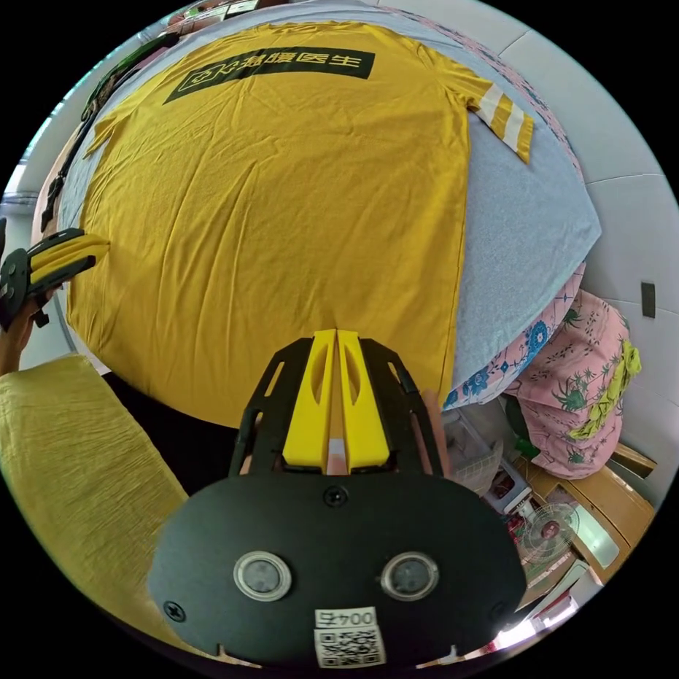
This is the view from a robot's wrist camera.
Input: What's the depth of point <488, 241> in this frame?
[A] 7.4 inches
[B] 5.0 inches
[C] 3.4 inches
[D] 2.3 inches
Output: A
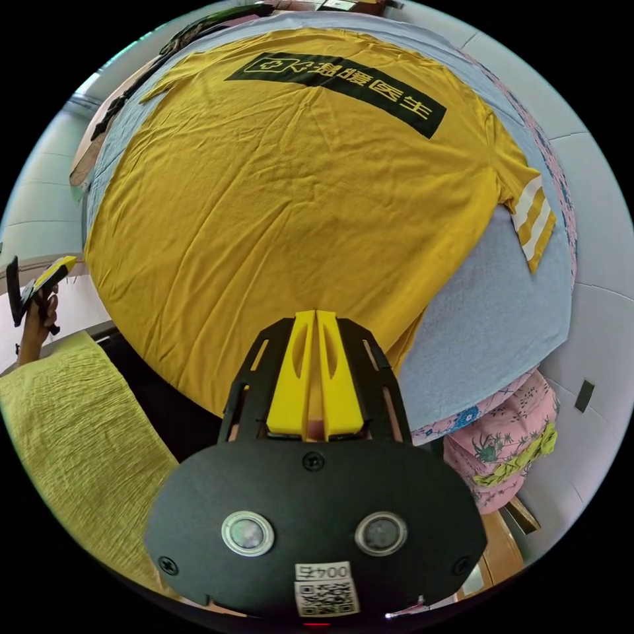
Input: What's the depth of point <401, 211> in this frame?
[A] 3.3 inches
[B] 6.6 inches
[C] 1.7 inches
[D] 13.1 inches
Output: B
